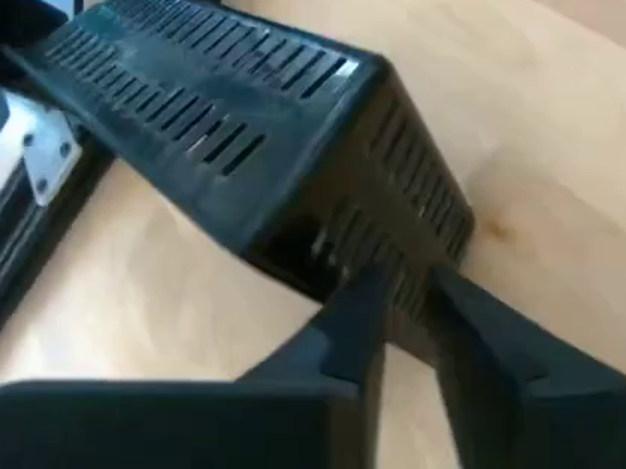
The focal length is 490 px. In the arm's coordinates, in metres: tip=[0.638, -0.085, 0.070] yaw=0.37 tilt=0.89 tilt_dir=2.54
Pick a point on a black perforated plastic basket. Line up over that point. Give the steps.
Black perforated plastic basket: at (257, 115)
Where the gripper would land: (500, 316)
Offset right in the picture: about -0.011 m
Offset up in the picture: about 0.030 m
Picture right, in the arm's axes = (cos(yaw), sin(yaw)) = (cos(0.37), sin(0.37)) = (0.932, 0.362)
Picture up, in the arm's axes = (-sin(yaw), cos(yaw)) = (-0.362, 0.932)
Move = offset right * picture right + offset up * picture up = -0.011 * (0.932, 0.362) + 0.030 * (-0.362, 0.932) = (-0.021, 0.024) m
Goal = tip + move = (0.638, -0.085) + (-0.021, 0.024) = (0.617, -0.061) m
Distance to move = sqrt((-0.021)^2 + 0.024^2) = 0.032 m
Already lined up (within 0.02 m)? 0.032 >= 0.02, so no
